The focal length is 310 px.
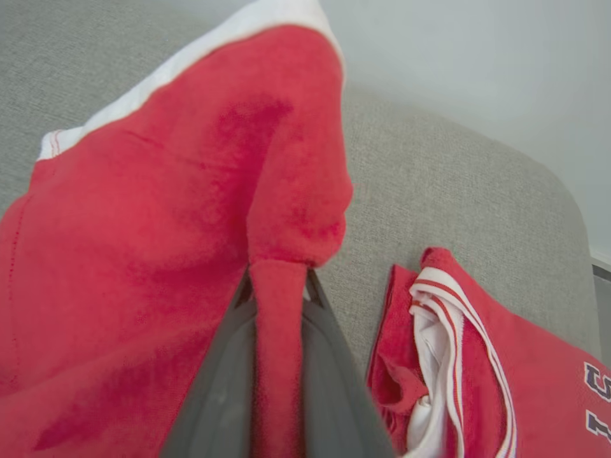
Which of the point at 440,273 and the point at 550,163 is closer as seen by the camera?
the point at 440,273

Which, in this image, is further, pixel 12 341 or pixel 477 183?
pixel 477 183

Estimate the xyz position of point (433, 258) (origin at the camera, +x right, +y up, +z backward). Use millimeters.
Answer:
(82, -19, -205)

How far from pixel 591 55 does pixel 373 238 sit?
1.221 feet

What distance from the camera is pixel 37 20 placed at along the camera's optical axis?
232 mm

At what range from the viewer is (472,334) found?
0.18 metres

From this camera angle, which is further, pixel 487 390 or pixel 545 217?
pixel 545 217

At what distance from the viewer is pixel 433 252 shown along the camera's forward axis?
0.21 m

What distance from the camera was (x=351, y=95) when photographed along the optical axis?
29.2 cm

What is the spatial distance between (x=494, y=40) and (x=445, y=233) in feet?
0.93

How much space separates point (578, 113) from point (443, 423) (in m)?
0.47

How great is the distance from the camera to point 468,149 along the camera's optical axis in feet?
1.00

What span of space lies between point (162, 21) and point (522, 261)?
1.195ft

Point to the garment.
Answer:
(138, 222)

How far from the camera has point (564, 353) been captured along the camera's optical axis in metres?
0.22

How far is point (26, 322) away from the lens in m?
0.13

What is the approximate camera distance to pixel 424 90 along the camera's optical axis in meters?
0.46

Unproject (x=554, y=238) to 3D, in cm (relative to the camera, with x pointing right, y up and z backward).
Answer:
(22.9, -0.9, -29.5)
